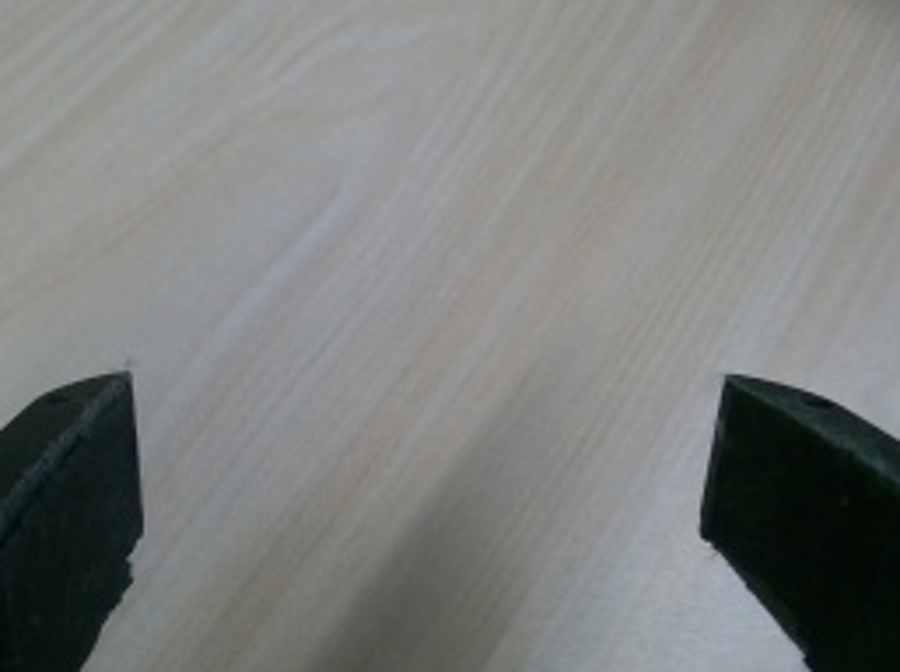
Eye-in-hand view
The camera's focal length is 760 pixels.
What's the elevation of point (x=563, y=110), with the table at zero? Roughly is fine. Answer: 0 cm
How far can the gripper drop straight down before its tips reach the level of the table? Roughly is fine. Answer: 3 cm
